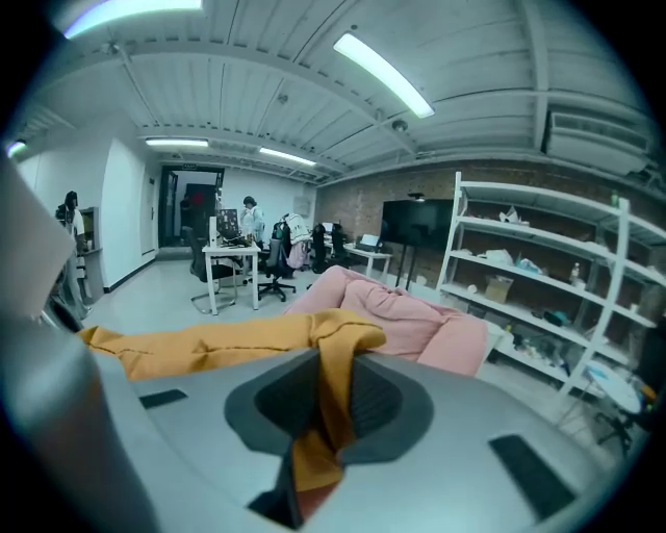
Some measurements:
Which is closer to the camera if you compare the surface at <355, 161> and the surface at <376, 155>? surface at <376, 155>
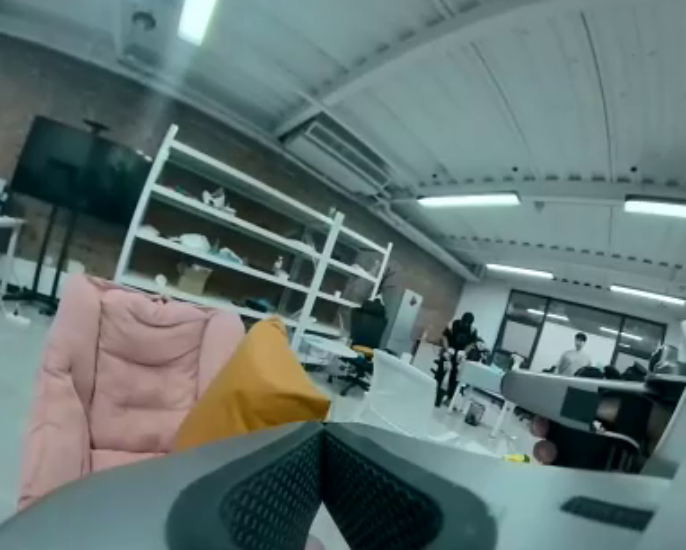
Which is closer to the camera if you compare the surface at <541, 281> and the surface at <299, 166>? surface at <299, 166>
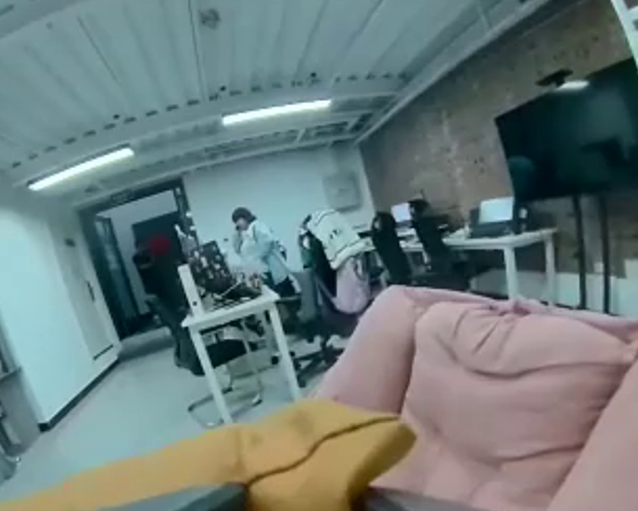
Which is closer to the camera if you compare the surface at <492, 273> and the surface at <258, 398>? surface at <258, 398>
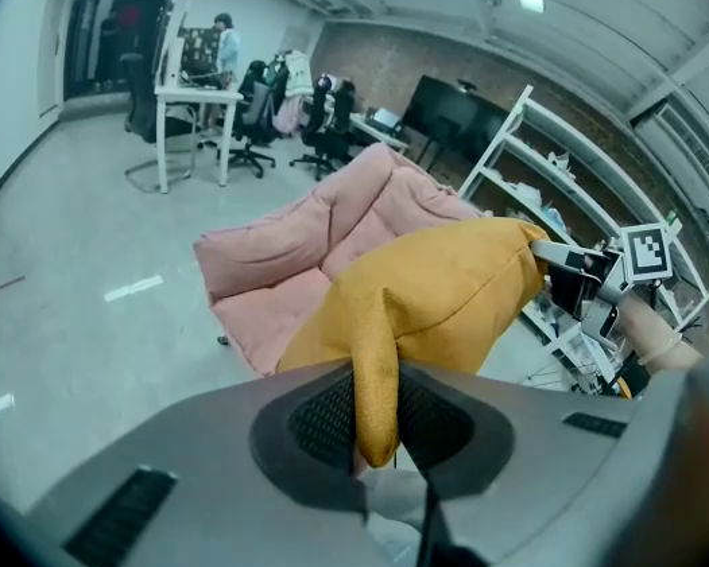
Which is closer to the camera if you compare the surface at <255, 294> and the surface at <192, 348>? surface at <255, 294>
